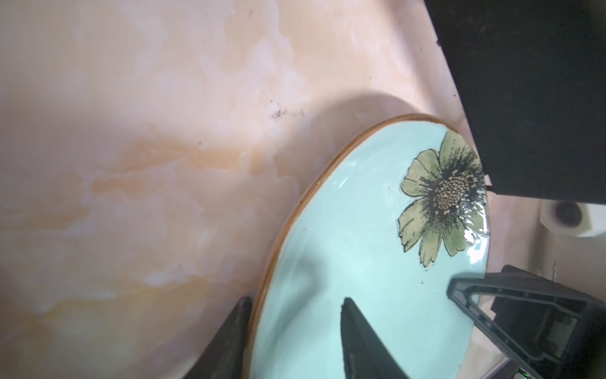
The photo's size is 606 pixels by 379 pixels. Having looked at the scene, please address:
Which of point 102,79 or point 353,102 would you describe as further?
point 353,102

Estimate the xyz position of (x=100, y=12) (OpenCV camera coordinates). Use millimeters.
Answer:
(-57, -48, 62)

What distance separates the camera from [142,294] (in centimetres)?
7.6

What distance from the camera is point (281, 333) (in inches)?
3.69

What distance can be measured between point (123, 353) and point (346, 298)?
0.085m

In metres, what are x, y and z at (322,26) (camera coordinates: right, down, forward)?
(0.013, -0.070, 0.098)

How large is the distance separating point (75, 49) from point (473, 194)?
0.726 ft

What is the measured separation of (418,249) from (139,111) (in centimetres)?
16.8

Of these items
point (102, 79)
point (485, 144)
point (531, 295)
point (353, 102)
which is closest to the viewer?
point (102, 79)

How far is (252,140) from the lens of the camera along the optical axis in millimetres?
88

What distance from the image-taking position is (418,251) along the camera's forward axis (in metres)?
0.146

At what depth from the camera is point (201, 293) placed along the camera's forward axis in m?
0.086

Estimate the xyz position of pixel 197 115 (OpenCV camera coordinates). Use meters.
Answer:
(-0.036, -0.025, 0.077)

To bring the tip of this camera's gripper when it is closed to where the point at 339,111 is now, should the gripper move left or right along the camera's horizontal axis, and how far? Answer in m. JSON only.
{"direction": "right", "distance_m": 0.022}

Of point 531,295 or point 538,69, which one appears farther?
point 531,295

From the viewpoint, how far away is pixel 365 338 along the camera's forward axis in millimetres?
69

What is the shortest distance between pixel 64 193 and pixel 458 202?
0.207m

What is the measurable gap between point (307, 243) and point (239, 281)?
0.034 m

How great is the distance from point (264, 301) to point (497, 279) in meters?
0.193

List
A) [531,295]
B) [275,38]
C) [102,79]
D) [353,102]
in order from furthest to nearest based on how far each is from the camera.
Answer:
[531,295], [353,102], [275,38], [102,79]

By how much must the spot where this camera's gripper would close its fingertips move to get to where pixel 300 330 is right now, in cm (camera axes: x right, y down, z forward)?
(0.2, 1.2, 0.5)

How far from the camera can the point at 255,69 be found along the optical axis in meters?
0.085

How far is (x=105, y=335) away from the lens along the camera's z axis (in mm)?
72

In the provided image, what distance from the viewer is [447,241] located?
0.157 metres

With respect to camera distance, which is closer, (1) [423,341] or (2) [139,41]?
(2) [139,41]

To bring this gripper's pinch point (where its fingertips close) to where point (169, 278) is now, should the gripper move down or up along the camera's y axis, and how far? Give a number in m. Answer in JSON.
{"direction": "up", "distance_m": 0.019}

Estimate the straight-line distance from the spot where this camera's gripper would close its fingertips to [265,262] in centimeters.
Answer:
2.3
